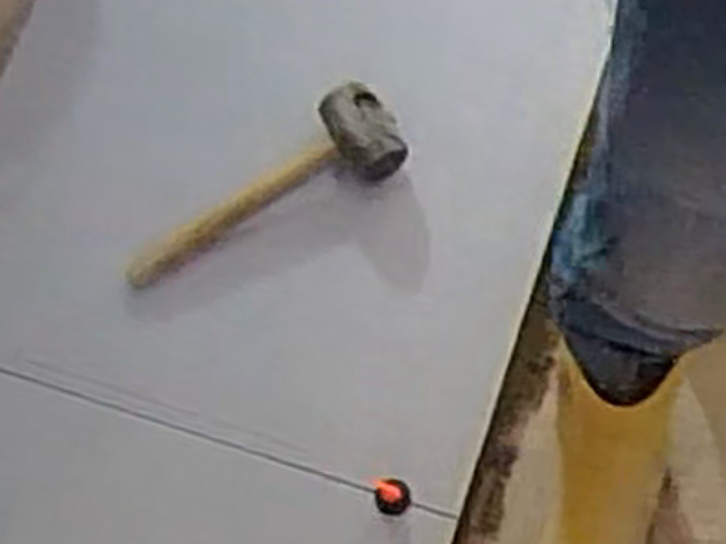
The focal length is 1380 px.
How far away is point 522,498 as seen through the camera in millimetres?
1286

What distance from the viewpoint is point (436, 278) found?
1.334 meters

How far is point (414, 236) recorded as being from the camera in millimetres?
1350

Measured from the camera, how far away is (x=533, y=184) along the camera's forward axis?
4.463 ft

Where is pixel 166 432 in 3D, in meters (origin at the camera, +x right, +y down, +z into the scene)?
(-0.200, 0.164, 1.415)

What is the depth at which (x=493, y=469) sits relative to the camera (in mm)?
1287

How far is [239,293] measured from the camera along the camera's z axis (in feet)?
4.457

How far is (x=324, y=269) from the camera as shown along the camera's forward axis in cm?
135.4

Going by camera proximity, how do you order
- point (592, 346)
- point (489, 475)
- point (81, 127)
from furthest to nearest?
point (81, 127) > point (489, 475) > point (592, 346)

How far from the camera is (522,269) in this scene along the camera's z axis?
1339 millimetres

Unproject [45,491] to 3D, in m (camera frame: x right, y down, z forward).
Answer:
(-0.301, 0.208, 1.325)

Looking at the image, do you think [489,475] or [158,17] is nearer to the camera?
[489,475]

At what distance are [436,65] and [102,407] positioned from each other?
473 mm

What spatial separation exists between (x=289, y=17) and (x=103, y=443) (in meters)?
0.469

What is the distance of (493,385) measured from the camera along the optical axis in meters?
1.309

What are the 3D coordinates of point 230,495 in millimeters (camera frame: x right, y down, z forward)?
(-136, 229, 1426)

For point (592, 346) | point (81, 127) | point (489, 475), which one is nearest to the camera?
point (592, 346)

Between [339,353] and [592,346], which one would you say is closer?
[592,346]

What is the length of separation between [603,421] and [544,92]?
0.362 meters

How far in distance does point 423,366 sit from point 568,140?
10.71 inches

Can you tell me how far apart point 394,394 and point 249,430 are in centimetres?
14.6

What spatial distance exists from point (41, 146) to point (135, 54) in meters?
0.138

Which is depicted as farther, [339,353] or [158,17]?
[158,17]
